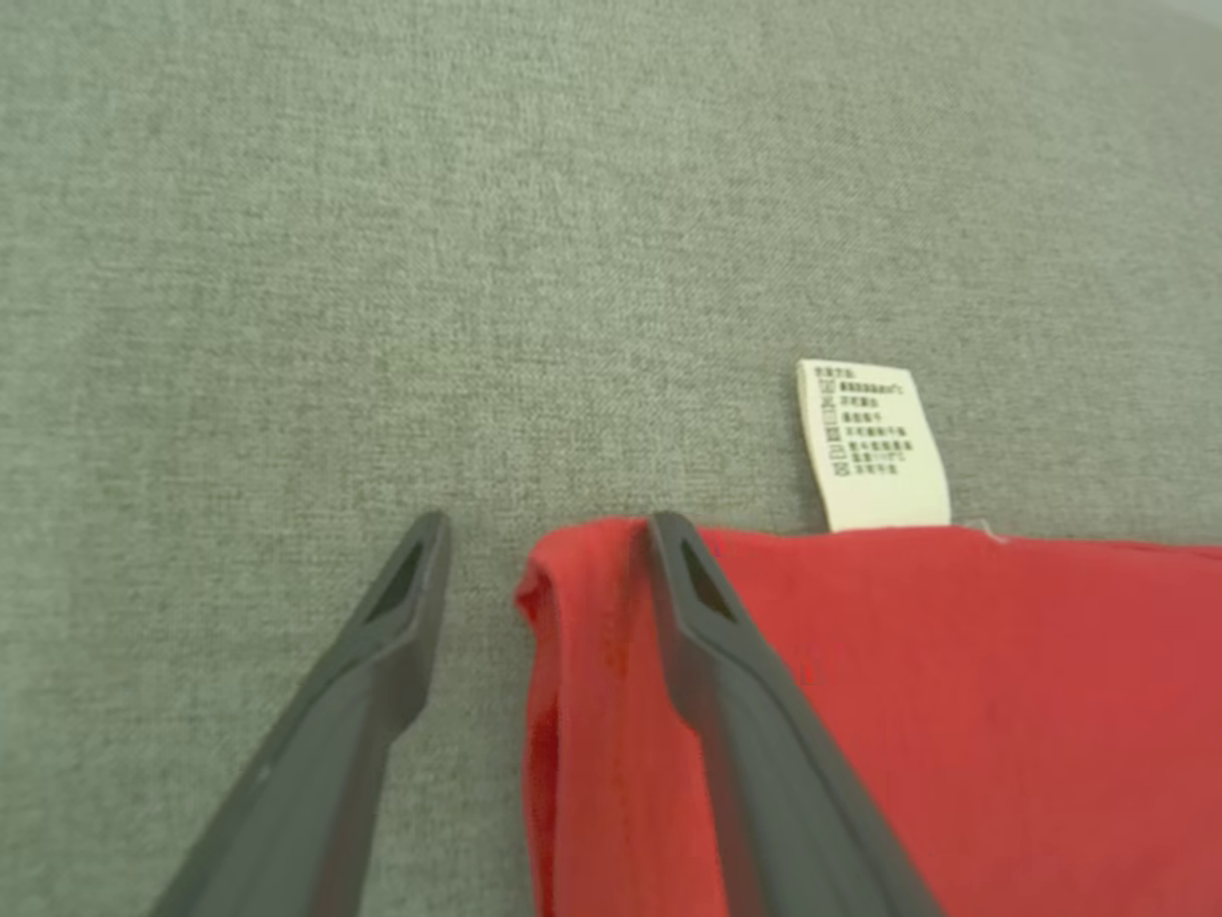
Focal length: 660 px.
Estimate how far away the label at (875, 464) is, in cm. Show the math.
Real size ≈ 2.9 cm
Edge pixels: (859, 363), (886, 527)
Size in pixels = √((886 - 859)² + (527 - 363)²) = 166 px
Depth = focal length · real size / size in pixels = 660 · 2.9 / 166 = 11.5 cm
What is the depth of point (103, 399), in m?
0.093
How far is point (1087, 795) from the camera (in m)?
0.110
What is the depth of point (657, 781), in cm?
9.5
